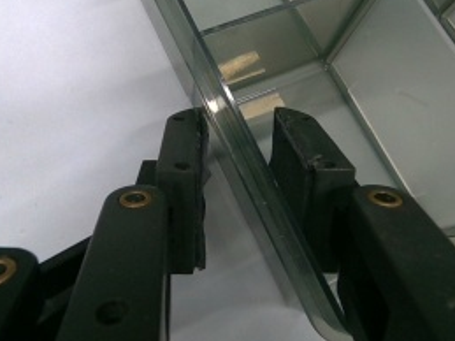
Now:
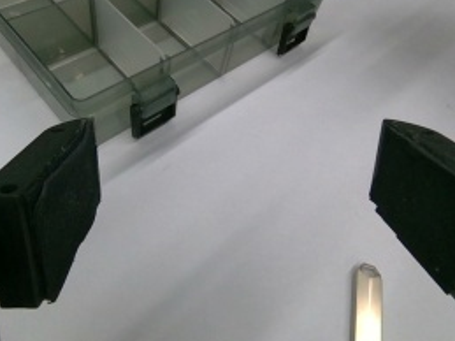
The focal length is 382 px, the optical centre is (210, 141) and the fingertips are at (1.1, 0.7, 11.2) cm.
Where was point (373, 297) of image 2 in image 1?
out of view
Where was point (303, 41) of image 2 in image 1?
out of view
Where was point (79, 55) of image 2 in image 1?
[291, 77]
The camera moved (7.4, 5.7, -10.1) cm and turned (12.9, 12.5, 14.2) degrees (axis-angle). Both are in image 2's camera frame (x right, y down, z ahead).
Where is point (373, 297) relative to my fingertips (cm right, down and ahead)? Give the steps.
Match in image 1: out of view, so can't triangulate
Depth by eye ≈ 17.3 cm
Right of the camera = (x - centre x) × depth / focal length = (373 - 210) × 17.3 / 382 = 7.4 cm
Down from the camera = (y - centre y) × depth / focal length = (297 - 141) × 17.3 / 382 = 7.1 cm
Offset = (right, down, depth) - fingertips = (7.4, 7.1, 17.3) - (1.1, 0.7, 11.2) = (6.3, 6.4, 6.1) cm
If I closed now, would that point be between the fingertips? no
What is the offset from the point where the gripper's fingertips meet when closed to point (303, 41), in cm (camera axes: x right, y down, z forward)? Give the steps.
Match in image 1: out of view, so can't triangulate
Depth by eye ≈ 26.4 cm
Right of the camera = (x - centre x) × depth / focal length = (303 - 210) × 26.4 / 382 = 6.4 cm
Down from the camera = (y - centre y) × depth / focal length = (41 - 141) × 26.4 / 382 = -6.9 cm
Offset = (right, down, depth) - fingertips = (6.4, -6.9, 26.4) - (1.1, 0.7, 11.2) = (5.3, -7.6, 15.2) cm
If I closed now, would that point be between the fingertips? no
